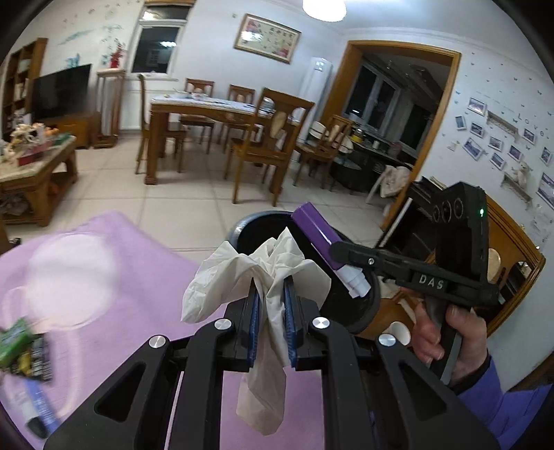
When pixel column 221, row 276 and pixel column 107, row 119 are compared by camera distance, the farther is pixel column 107, row 119.
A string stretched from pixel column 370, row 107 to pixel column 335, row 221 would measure 3.29 meters.
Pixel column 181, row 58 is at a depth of 2.23 meters.
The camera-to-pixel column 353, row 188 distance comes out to 3.25 meters.
